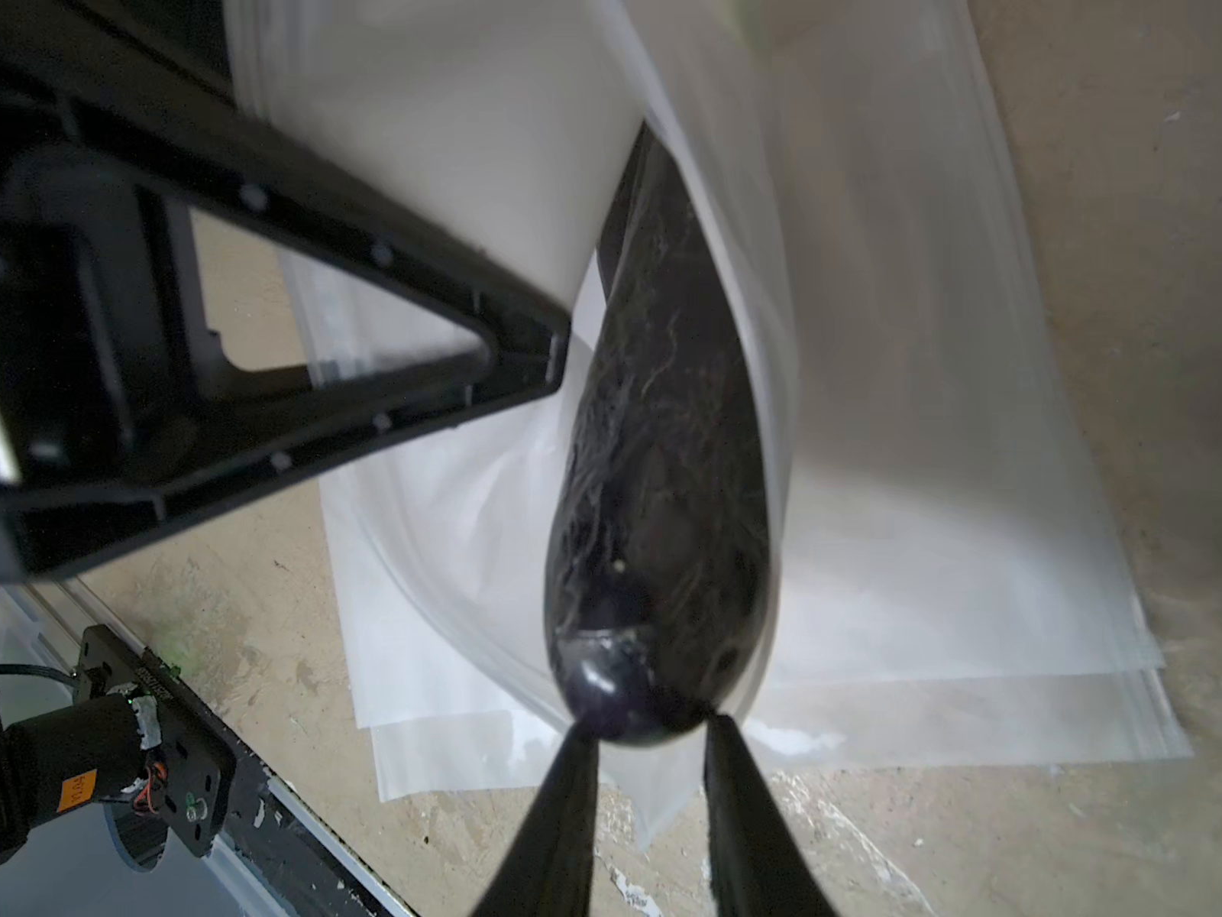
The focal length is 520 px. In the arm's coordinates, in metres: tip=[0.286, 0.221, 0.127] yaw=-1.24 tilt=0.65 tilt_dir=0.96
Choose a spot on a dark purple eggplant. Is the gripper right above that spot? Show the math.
Dark purple eggplant: at (657, 542)
Where the gripper would land: (771, 610)
Error right in the picture: about 0.010 m (measured parallel to the ground, though from here the point appears left of the landing spot)
Error up in the picture: about 0.037 m
Picture right, in the arm's axes = (cos(yaw), sin(yaw)) = (cos(-1.24), sin(-1.24)) = (0.325, -0.946)
Picture up, in the arm's axes = (-sin(yaw), cos(yaw)) = (0.946, 0.325)
Move = error right * picture right + error up * picture up = 0.010 * (0.325, -0.946) + 0.037 * (0.946, 0.325) = (0.038, 0.003) m
Goal = tip + move = (0.286, 0.221) + (0.038, 0.003) = (0.324, 0.224) m
Length of the move = sqrt(0.038^2 + 0.003^2) = 0.038 m
Lined up (within 0.02 m)? 0.038 >= 0.02, so no
